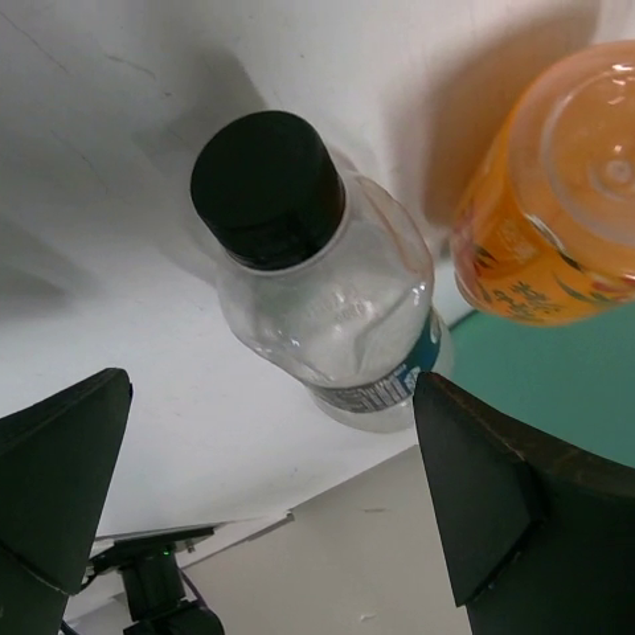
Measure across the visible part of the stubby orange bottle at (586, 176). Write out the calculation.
Real size ≈ 7.1 cm
Opposite edges: (586, 49), (586, 316)
Size in the image = 316 − 49 = 267 px
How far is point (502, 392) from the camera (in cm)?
30.2
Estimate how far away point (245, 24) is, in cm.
10.6
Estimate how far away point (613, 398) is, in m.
0.270
